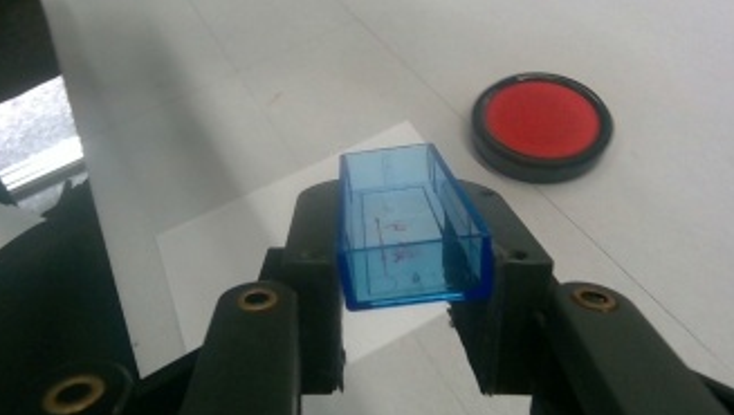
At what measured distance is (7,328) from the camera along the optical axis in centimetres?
22.5

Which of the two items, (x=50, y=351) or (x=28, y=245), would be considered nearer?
(x=50, y=351)

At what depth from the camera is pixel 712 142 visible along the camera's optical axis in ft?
0.806

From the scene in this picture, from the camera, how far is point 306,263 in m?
0.077

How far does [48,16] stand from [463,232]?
42.9cm

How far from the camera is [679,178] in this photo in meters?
0.236

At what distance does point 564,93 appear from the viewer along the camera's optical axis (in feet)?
0.851

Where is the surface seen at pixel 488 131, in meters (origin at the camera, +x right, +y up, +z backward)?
(0.061, 0.039, -0.248)

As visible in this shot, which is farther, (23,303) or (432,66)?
(432,66)

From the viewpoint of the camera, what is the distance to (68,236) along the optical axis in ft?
0.888

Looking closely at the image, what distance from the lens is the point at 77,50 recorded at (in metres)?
0.346

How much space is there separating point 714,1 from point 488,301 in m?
0.339

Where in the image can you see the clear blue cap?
(409, 227)

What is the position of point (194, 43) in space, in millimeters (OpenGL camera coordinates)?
(-122, 116, -337)

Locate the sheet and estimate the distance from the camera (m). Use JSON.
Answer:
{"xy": [259, 218], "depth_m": 0.246}

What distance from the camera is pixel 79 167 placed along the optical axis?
3.750ft

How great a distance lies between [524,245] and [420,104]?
21.2 centimetres

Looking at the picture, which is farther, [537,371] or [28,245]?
[28,245]

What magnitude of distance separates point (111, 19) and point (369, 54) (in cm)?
21.2
